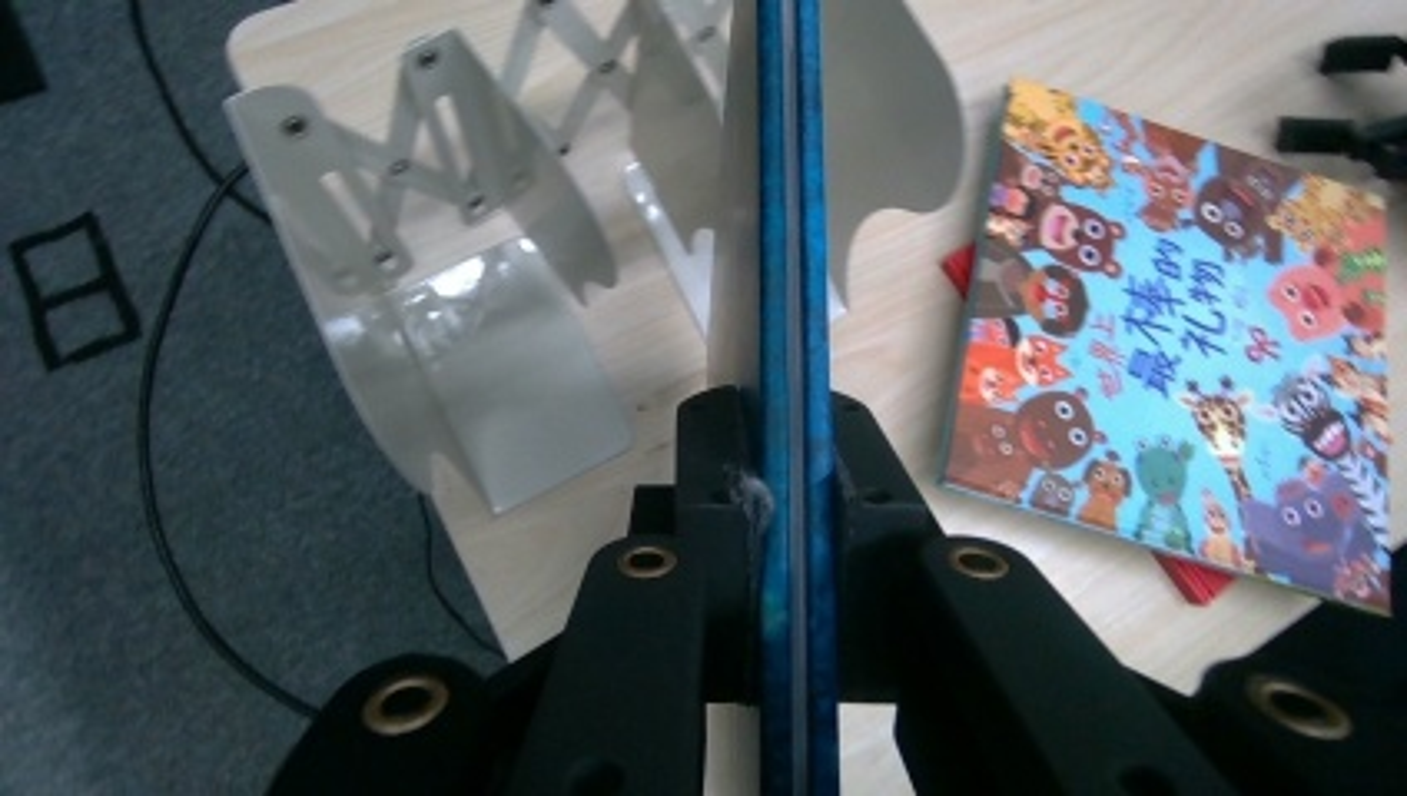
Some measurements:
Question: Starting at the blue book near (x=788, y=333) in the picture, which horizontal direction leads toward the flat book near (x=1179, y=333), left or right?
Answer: right

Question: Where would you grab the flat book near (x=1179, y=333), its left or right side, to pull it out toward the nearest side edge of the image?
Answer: right

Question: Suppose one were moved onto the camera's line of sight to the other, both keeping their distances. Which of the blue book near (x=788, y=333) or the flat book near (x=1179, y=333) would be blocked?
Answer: the flat book

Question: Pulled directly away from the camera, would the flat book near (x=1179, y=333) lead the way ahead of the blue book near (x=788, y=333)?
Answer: yes

